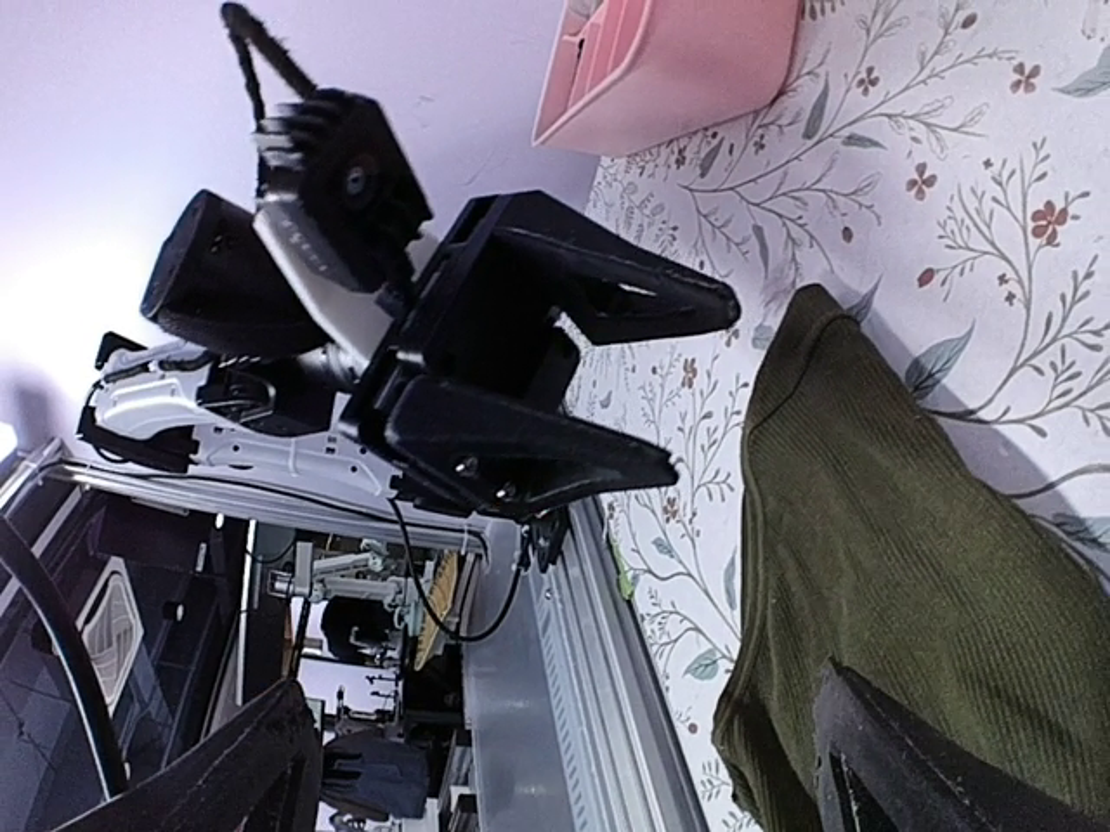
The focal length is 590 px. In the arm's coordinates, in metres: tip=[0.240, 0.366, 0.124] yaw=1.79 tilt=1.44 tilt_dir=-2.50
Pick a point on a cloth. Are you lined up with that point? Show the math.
Cloth: at (892, 567)
Spot straight below the gripper: (957, 683)
Gap right in the image ≈ -0.010 m
Gap up in the image ≈ 0.041 m
Image right, in the arm's axes = (cos(yaw), sin(yaw)) = (cos(1.79), sin(1.79)) = (-0.217, 0.976)
Image up, in the arm's axes = (-sin(yaw), cos(yaw)) = (-0.976, -0.217)
Move = gap right × image right + gap up × image up = -0.010 × (-0.217, 0.976) + 0.041 × (-0.976, -0.217) = (-0.038, -0.019) m
New position = tip + move = (0.240, 0.366) + (-0.038, -0.019) = (0.202, 0.347) m
Distance to move = √((-0.038)² + (-0.019)²) = 0.042 m
Lined up (within 0.02 m)? 0.042 ≥ 0.02, so no
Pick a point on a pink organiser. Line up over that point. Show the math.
Pink organiser: at (646, 73)
Spot straight below the gripper: (957, 683)
Gap right in the image ≈ 0.028 m (measured parallel to the ground, though from here the point appears left of the landing spot)
Gap up in the image ≈ 0.267 m
Image right, in the arm's axes = (cos(yaw), sin(yaw)) = (cos(1.79), sin(1.79)) = (-0.217, 0.976)
Image up, in the arm's axes = (-sin(yaw), cos(yaw)) = (-0.976, -0.217)
Move = gap right × image right + gap up × image up = 0.028 × (-0.217, 0.976) + 0.267 × (-0.976, -0.217) = (-0.267, -0.031) m
New position = tip + move = (0.240, 0.366) + (-0.267, -0.031) = (-0.027, 0.335) m
Distance to move = √((-0.267)² + (-0.031)²) = 0.269 m
Lined up to begin with (within 0.02 m)? 0.269 ≥ 0.02, so no
